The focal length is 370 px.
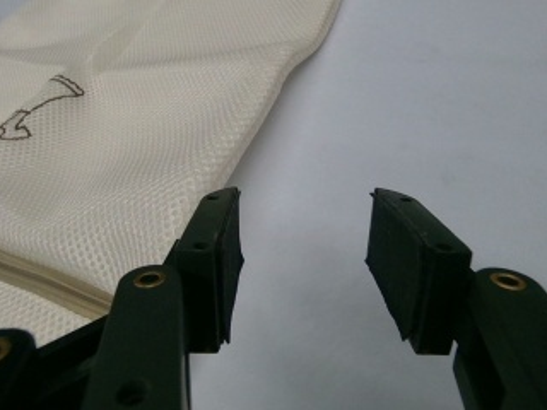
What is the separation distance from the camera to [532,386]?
4.8cm

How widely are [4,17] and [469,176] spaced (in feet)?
1.722

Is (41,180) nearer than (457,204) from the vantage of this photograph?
No

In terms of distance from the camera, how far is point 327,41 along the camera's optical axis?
10.75 inches

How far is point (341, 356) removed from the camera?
148 millimetres

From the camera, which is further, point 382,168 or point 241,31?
point 241,31

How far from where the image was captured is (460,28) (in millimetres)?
253

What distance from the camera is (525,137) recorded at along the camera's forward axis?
19.1cm

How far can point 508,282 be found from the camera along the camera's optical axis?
7.0cm

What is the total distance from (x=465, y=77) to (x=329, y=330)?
17.5cm

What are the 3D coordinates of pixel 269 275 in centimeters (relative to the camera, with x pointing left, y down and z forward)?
(0.2, 3.3, 17.4)

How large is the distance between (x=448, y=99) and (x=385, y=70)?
47 mm

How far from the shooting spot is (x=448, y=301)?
7.4cm

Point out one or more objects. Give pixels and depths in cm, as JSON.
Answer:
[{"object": "bag", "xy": [108, 128], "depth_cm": 26.0}]

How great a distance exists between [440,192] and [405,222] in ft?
0.368

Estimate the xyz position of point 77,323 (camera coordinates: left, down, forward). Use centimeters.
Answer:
(9.2, 5.6, 17.3)

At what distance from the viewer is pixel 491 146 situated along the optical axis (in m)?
0.192

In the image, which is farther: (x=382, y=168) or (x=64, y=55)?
(x=64, y=55)
